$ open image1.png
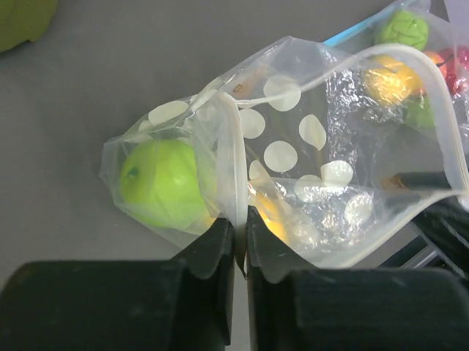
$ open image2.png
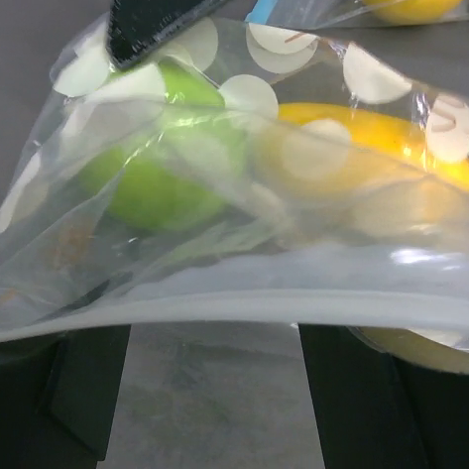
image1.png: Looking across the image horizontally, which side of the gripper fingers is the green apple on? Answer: left
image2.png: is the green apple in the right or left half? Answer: left
